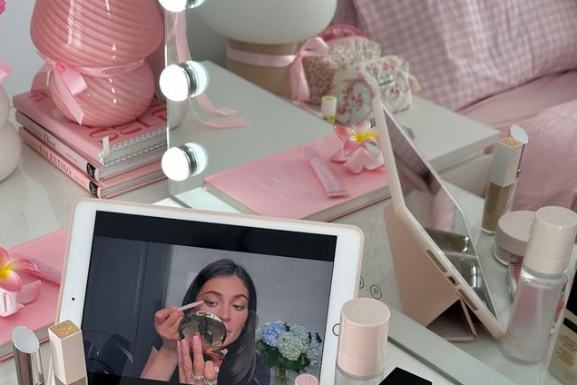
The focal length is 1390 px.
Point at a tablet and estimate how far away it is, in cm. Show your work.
Pixel: (219, 293)
Edges: (62, 289), (337, 320)
Span in pixels = √((337 - 62)² + (320 - 289)²) = 277 px
Real span ≈ 24.6 cm
Distance = focal length · real span / span in pixels = 1390 · 24.6 / 277 = 123.4 cm
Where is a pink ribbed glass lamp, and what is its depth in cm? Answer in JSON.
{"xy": [98, 29], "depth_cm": 147.5}
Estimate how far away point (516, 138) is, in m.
1.149
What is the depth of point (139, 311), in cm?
124.5
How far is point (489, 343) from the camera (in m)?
1.244
